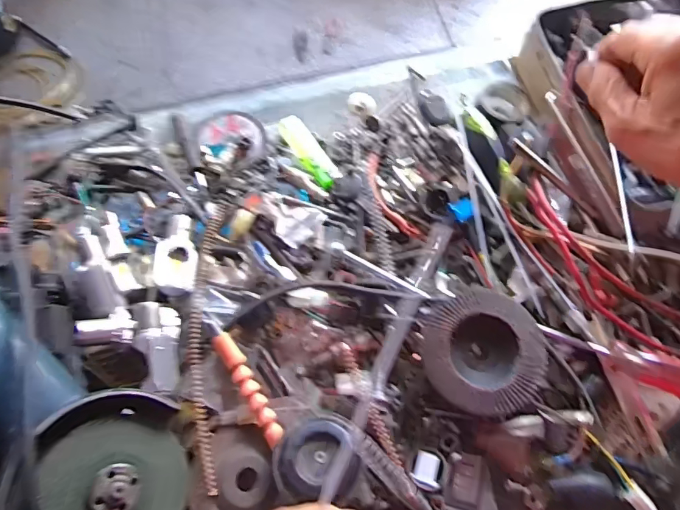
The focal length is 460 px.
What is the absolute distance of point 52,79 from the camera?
166.1 centimetres

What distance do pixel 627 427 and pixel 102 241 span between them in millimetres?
471

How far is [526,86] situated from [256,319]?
14.92 inches

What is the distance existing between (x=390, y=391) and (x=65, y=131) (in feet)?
1.397

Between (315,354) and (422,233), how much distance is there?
0.148 metres

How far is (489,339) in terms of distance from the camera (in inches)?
14.83

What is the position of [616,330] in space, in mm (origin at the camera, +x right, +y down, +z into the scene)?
(245, 67, 405)

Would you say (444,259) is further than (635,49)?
Yes

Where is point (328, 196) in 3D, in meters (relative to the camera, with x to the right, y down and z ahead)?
(-0.011, -0.057, 0.446)

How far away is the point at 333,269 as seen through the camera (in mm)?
421

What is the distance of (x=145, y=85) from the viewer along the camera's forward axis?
1653 millimetres

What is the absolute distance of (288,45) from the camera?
182.5cm

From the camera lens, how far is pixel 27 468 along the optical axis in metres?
0.259

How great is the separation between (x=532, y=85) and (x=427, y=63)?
119mm

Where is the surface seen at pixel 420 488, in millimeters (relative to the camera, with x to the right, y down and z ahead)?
(62, 178, 348)

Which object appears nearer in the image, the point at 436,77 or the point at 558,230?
the point at 558,230

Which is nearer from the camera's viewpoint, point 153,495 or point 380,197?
point 153,495

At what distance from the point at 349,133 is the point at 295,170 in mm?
76

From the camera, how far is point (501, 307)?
37.5cm

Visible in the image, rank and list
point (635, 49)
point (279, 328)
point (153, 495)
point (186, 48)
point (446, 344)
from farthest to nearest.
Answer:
point (186, 48) → point (279, 328) → point (446, 344) → point (153, 495) → point (635, 49)

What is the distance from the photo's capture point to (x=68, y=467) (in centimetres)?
27.6

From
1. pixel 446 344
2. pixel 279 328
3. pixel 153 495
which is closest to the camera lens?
pixel 153 495

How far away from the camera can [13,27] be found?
169.4cm
